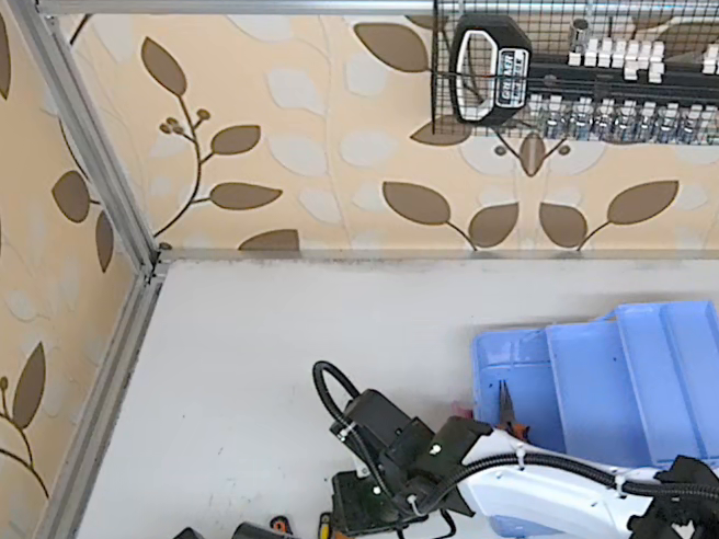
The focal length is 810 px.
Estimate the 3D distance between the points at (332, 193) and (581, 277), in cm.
40.4
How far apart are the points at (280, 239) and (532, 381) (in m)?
0.47
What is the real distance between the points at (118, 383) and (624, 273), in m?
0.74
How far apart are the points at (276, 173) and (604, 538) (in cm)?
76.3
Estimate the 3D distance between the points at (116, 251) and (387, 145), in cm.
45.0
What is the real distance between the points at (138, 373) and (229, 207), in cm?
27.6
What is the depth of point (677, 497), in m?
0.63
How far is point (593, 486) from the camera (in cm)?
62.2
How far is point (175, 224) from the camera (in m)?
1.23
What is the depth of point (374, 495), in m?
0.83
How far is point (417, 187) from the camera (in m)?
1.17
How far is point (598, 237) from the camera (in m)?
1.25
